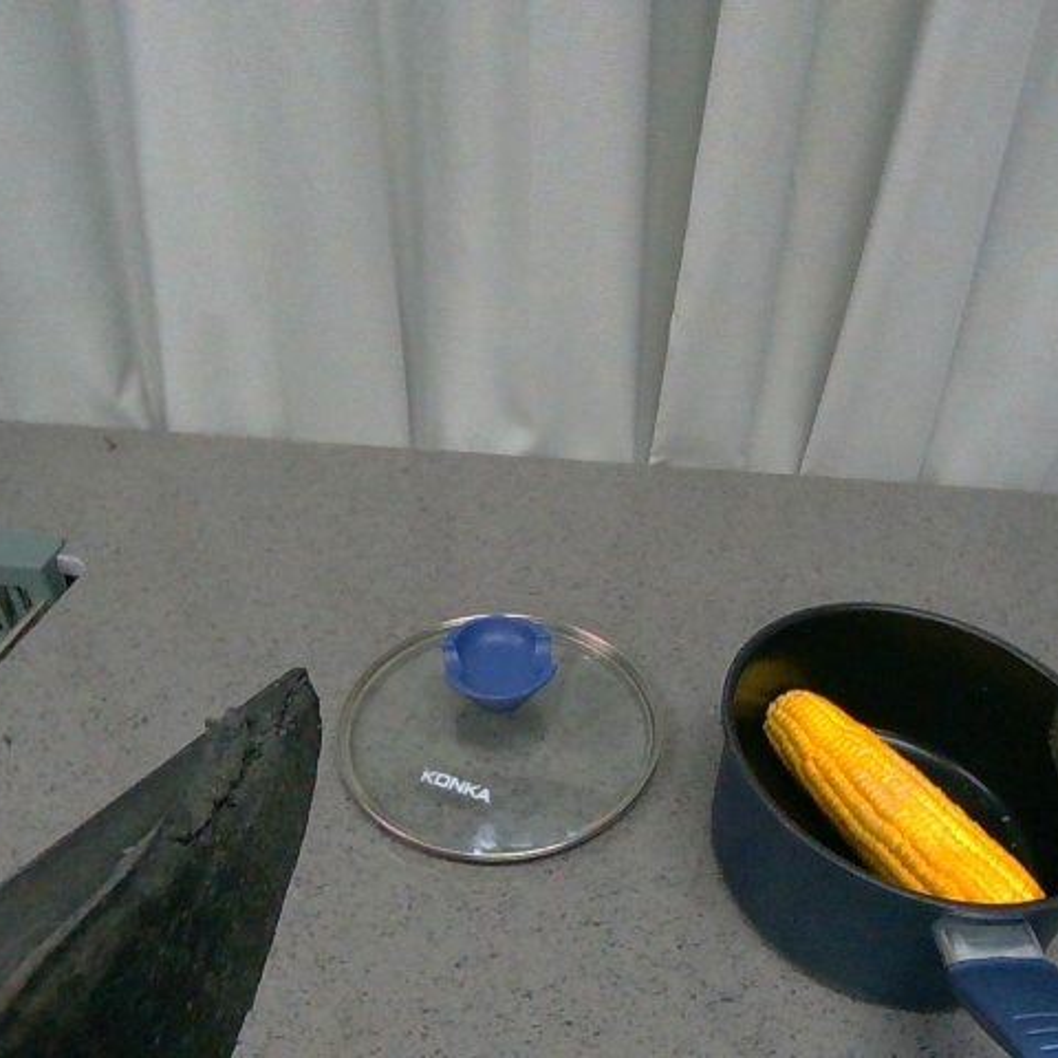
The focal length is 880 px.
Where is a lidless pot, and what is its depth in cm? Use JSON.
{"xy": [955, 695], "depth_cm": 44.4}
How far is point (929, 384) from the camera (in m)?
0.673
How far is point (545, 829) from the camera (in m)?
0.421
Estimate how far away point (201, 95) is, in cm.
58.5
